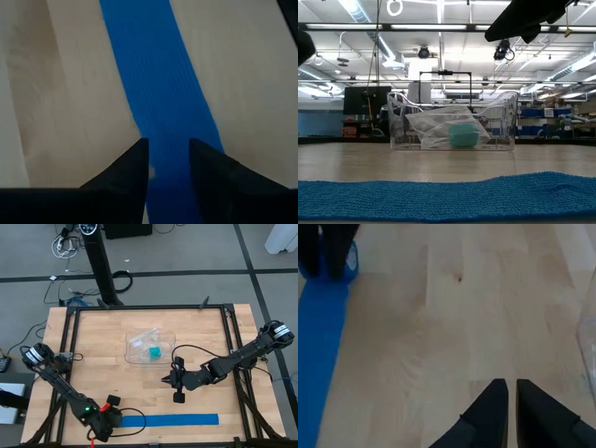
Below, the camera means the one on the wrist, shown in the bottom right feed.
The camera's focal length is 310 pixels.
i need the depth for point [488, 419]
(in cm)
7.2 centimetres
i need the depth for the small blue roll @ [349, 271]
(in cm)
35.4 centimetres
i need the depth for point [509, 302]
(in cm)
33.8 centimetres
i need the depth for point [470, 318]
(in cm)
32.7 centimetres
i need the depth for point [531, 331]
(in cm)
31.5 centimetres
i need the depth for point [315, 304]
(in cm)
34.3 centimetres
